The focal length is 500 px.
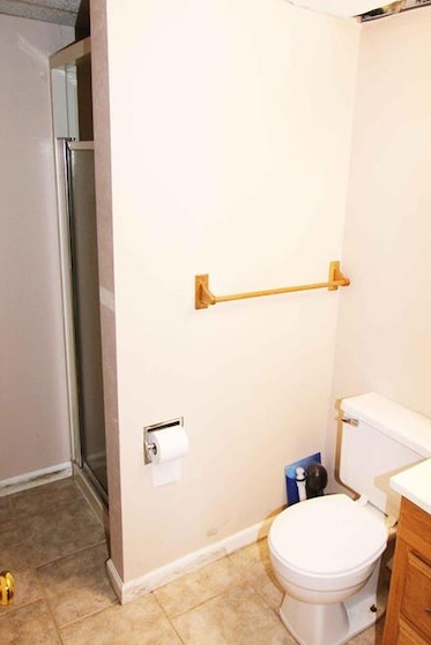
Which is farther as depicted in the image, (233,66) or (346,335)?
(346,335)

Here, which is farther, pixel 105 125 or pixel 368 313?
pixel 368 313

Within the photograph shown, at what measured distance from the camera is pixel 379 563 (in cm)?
216

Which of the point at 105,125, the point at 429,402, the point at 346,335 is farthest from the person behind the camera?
the point at 346,335

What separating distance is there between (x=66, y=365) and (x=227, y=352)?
1138 millimetres

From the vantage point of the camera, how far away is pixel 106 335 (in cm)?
194

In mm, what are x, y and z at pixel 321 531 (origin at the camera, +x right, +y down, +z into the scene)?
(407, 780, 1893)

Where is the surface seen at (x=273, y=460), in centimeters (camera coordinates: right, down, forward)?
(29, 67, 245)

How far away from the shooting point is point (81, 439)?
9.69ft

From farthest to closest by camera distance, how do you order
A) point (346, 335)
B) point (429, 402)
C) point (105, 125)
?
point (346, 335) > point (429, 402) > point (105, 125)

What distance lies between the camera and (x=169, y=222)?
1.83 m

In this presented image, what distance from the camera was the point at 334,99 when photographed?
2.05 m

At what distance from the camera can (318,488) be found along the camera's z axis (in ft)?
8.16

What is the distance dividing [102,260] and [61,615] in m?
1.44

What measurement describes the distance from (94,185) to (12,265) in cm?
71

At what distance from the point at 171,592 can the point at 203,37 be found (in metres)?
2.23

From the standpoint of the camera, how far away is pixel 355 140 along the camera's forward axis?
2130 millimetres

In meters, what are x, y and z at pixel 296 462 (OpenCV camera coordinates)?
(0.42, 0.70, 2.52)

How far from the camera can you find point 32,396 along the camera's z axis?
9.23ft

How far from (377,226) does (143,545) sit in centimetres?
167

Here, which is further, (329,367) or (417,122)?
(329,367)

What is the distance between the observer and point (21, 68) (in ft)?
7.73

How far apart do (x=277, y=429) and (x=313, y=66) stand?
1.64 meters
